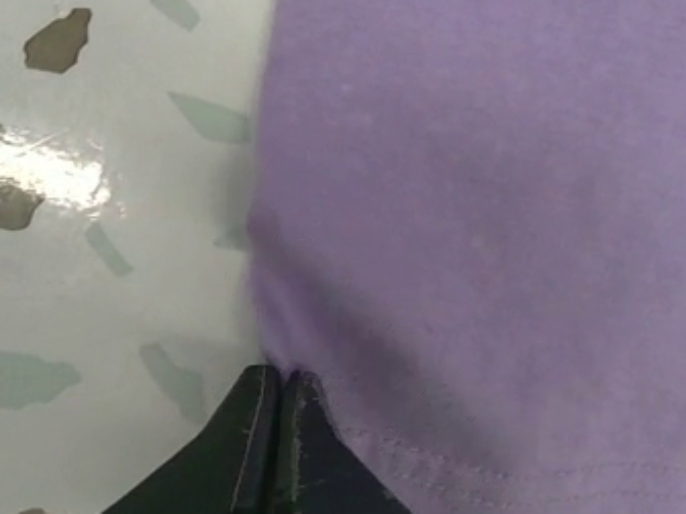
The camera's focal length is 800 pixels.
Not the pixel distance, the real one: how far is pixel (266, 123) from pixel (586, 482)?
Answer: 0.097 m
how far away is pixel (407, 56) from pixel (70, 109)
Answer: 0.058 m
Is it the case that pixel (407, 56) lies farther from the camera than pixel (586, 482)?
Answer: no
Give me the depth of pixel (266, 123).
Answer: 0.138 m
